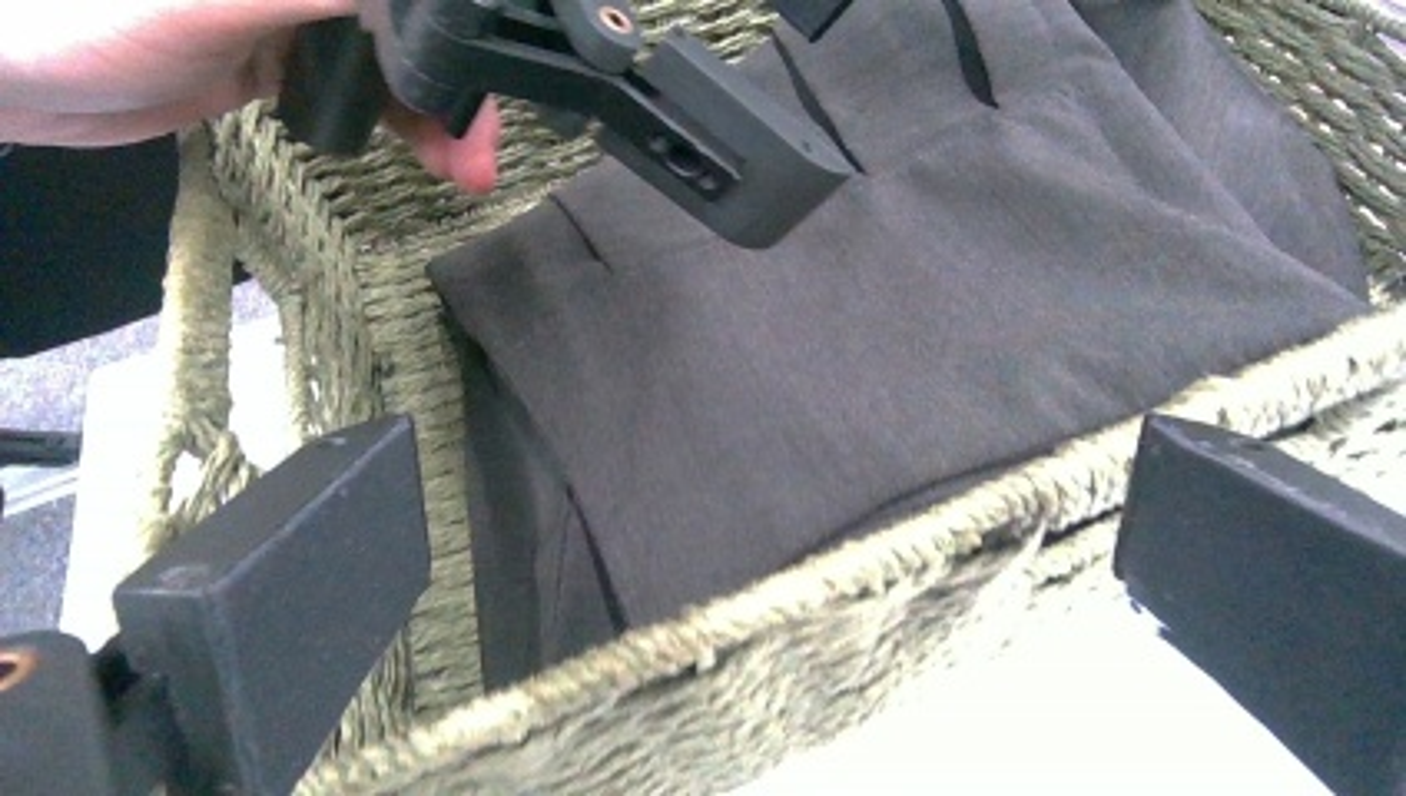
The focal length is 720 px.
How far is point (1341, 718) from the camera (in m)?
0.066
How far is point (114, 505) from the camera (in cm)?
26.2
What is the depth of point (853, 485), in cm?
14.6
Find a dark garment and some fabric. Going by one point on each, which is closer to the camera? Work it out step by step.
Dark garment: at (84, 197), depth: about 86.9 cm
Fabric: at (1082, 243), depth: about 19.7 cm
Compare the depths: 19.7 < 86.9
Answer: fabric
